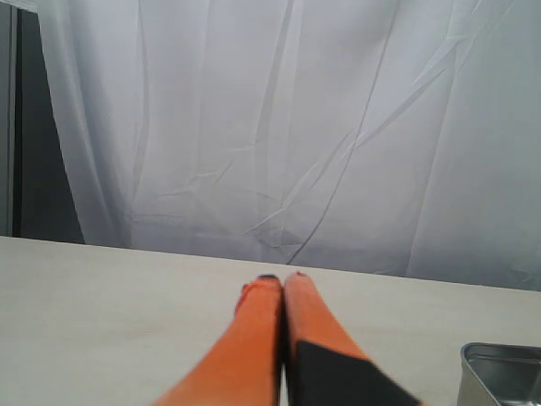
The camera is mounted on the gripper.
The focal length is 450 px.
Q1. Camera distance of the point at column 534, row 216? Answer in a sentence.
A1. From the lens, the point at column 534, row 216 is about 32.6 inches away.

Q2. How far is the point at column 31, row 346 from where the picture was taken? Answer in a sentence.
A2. The camera sees the point at column 31, row 346 at a depth of 18.2 inches.

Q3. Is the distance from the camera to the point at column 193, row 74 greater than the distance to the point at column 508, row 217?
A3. No

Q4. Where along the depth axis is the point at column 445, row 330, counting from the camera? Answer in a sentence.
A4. In this image, the depth of the point at column 445, row 330 is roughly 24.6 inches.

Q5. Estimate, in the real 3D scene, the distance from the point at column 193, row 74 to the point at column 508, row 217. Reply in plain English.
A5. Straight-line distance, the point at column 193, row 74 to the point at column 508, row 217: 23.9 inches.

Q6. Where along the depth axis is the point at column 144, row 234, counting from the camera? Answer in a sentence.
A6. From the viewpoint of this photo, the point at column 144, row 234 is 31.1 inches away.

